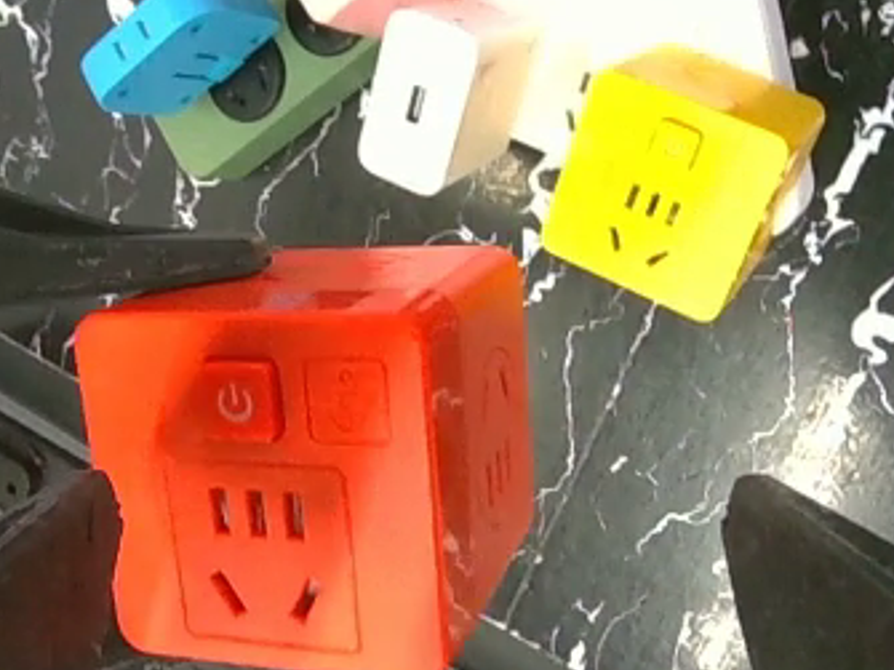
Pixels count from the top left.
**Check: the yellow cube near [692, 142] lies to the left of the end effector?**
No

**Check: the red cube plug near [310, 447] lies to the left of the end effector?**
Yes

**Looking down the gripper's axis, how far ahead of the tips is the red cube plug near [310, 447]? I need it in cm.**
0.8 cm

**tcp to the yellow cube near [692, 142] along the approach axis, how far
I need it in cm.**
14.7 cm

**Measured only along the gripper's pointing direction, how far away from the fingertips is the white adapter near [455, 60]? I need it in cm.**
19.2 cm

